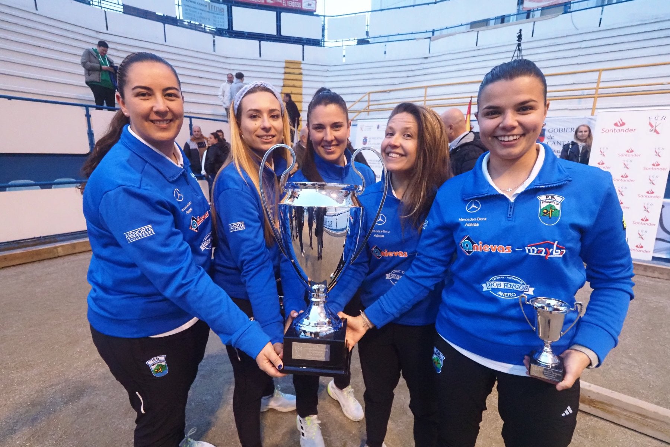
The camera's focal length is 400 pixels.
| the large silver trophy at pixel (319, 260) depth from viewpoint | 100.1 cm |
| less depth (the trophy base at pixel (316, 354) vs the point at (328, 161)) | The trophy base at pixel (316, 354) |
| the white headband at pixel (251, 86) rearward offset from the blue zip-up jacket at pixel (520, 261) | 27.3 cm |
| sensor-to-trophy handle at pixel (362, 189) distance | 107.3 cm |
| depth at the point at (315, 284) | 103.4 cm |
| depth to the point at (575, 239) | 84.0 cm |
| the point at (110, 302) camera distance | 93.5 cm |
| 3D distance between the blue zip-up jacket at pixel (520, 261) and the white headband at pixel (251, 86) | 84.8 cm |
